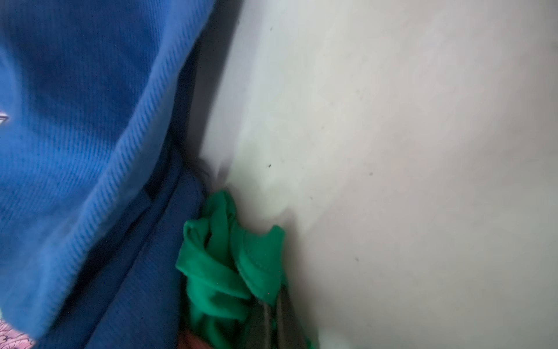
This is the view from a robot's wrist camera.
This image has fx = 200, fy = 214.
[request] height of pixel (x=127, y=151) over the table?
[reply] 0.060 meters.
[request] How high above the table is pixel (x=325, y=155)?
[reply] 0.000 meters.
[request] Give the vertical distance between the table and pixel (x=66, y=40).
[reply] 0.070 meters.
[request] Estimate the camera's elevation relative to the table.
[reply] 0.070 meters.
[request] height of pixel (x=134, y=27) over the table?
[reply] 0.047 meters.
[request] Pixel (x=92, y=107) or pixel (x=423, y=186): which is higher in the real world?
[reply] Pixel (x=92, y=107).
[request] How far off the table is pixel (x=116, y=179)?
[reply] 0.064 meters.
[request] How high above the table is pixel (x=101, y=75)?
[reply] 0.061 meters.
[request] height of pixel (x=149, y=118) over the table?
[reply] 0.052 meters.
